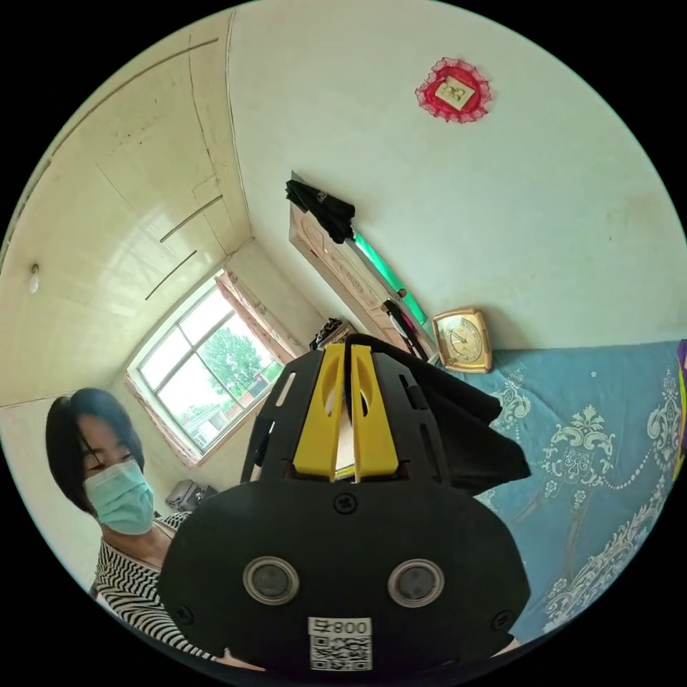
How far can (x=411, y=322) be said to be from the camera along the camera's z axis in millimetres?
1464

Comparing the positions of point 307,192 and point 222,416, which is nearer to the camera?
point 307,192

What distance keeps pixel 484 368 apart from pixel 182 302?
4749mm

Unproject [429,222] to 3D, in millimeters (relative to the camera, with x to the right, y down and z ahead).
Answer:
(424, -648, 852)

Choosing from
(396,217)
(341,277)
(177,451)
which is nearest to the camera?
(396,217)

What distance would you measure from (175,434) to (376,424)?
16.961 feet

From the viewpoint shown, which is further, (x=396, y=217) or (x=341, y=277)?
(x=341, y=277)

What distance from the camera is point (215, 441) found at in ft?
11.358

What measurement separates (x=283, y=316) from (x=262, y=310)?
1.298 ft

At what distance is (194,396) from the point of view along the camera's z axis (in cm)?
339.8

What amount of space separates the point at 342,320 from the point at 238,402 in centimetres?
263.1

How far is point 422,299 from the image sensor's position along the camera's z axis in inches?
52.99

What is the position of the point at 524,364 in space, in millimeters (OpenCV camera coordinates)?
(909, 77, 785)

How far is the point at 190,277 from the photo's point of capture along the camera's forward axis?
300.1 centimetres

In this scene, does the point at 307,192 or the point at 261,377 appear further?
the point at 261,377

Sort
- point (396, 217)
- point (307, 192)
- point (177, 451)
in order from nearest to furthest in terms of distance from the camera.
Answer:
point (396, 217) → point (307, 192) → point (177, 451)

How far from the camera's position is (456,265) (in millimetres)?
915

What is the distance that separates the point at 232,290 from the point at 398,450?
4067 mm

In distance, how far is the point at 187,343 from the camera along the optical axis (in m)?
3.397

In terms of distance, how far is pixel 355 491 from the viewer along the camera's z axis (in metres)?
0.048

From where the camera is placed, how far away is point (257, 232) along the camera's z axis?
3.106 meters

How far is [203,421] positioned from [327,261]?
155.78 inches

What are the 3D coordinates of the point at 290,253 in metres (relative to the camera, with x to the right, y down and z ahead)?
(-0.831, -1.405, 2.686)
